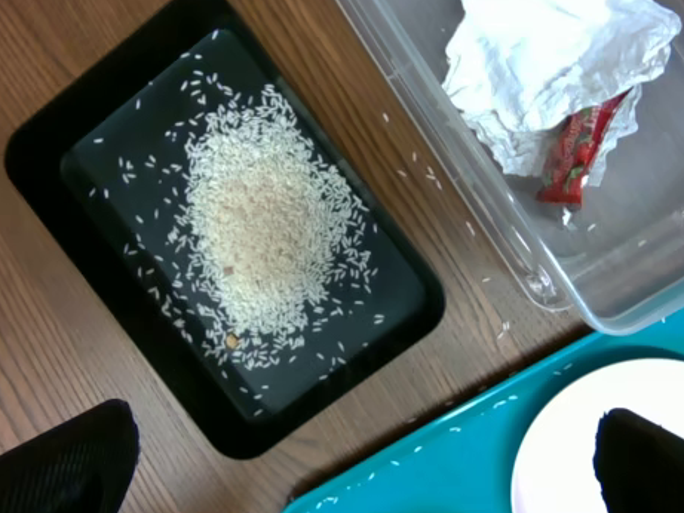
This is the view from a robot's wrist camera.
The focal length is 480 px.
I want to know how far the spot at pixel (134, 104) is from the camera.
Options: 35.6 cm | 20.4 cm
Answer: 35.6 cm
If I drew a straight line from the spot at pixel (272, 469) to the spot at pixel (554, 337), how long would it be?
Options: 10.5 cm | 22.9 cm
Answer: 22.9 cm
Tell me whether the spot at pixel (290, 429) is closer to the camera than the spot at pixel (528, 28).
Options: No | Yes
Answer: No
